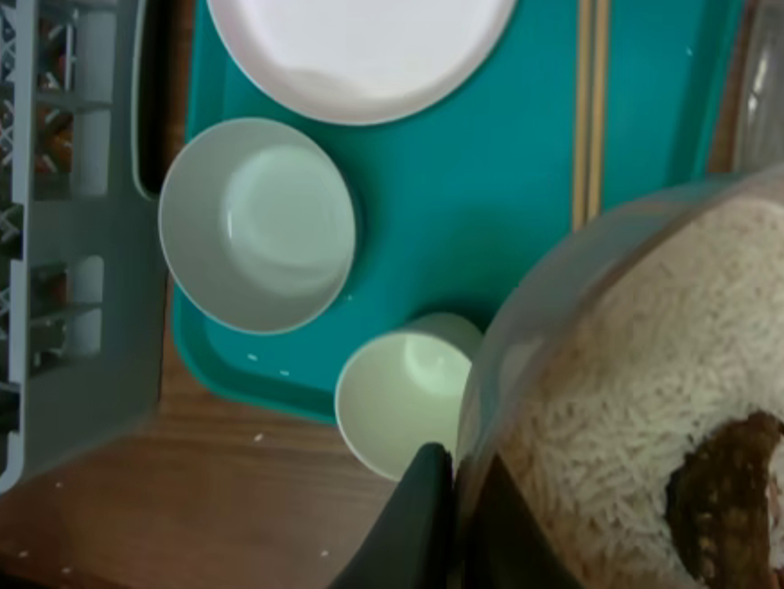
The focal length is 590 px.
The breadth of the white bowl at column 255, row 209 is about 11.2cm.
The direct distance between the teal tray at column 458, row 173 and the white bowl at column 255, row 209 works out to 13.2cm.
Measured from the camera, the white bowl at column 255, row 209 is 37.0cm away.
